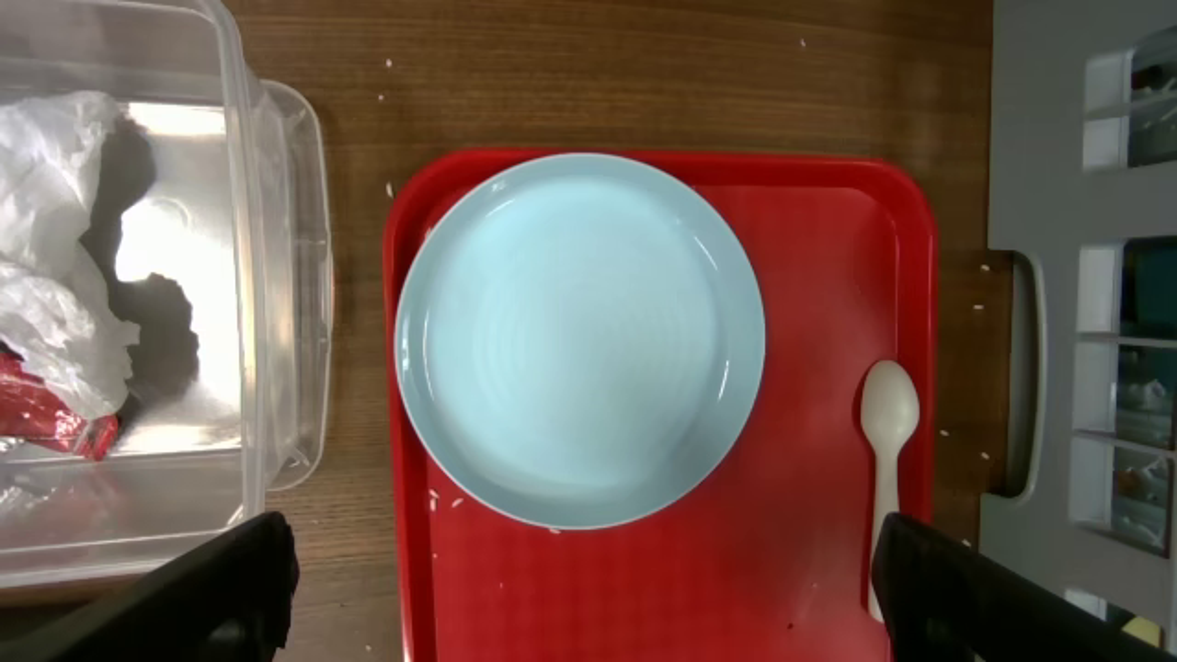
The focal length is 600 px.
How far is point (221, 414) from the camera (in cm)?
28.1
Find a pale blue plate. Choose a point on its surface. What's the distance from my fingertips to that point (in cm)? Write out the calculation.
Where the fingertips would meet: at (582, 544), depth ≈ 9.5 cm
Pale blue plate: at (580, 341), depth ≈ 31.2 cm
Forward = object depth - fingertip depth = 31.2 - 9.5 = 21.7 cm
Right of the fingertips ≈ -0.4 cm
Down from the fingertips ≈ -3.0 cm
Straight-line distance = sqrt(forward^2 + right^2 + down^2) = sqrt(21.7^2 + (-0.4)^2 + (-3.0)^2) = 21.9 cm
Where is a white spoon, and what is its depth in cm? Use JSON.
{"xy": [889, 458], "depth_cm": 34.9}
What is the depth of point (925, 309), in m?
0.343
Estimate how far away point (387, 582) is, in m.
0.305
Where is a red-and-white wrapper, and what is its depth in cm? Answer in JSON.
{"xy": [45, 414], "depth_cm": 24.9}
